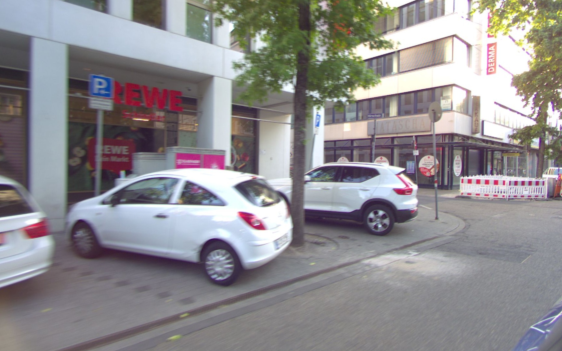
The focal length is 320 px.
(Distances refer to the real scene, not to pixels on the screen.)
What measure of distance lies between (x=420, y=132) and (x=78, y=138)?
65.7ft

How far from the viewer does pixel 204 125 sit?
9346 mm

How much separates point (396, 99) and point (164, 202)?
75.0ft

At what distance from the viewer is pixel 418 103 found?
27888 millimetres

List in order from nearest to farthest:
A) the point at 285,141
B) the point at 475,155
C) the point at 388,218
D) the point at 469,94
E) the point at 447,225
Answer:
the point at 388,218
the point at 447,225
the point at 285,141
the point at 469,94
the point at 475,155

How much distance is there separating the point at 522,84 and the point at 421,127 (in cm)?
588

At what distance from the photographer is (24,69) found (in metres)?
6.76

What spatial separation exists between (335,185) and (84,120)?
800 centimetres

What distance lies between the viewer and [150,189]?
6.18 meters

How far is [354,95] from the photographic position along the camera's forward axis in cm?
691

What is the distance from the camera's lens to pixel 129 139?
11.0m

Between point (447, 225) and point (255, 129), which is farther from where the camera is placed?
point (255, 129)

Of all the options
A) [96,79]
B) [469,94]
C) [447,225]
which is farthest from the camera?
[469,94]

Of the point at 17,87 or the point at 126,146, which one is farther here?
the point at 126,146

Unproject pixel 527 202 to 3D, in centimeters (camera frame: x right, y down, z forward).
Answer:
(1099, 115, 1438)

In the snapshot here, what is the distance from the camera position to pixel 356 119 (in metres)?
26.3

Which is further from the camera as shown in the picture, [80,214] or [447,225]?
[447,225]

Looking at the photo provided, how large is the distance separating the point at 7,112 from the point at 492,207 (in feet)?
53.8

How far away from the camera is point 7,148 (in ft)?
29.5

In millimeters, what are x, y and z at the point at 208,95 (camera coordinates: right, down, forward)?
(-2093, -2203, 9220)

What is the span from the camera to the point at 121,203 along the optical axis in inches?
196

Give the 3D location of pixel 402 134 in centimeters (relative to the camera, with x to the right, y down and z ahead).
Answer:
(895, -286, 2357)

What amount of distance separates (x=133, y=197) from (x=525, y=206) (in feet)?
47.1
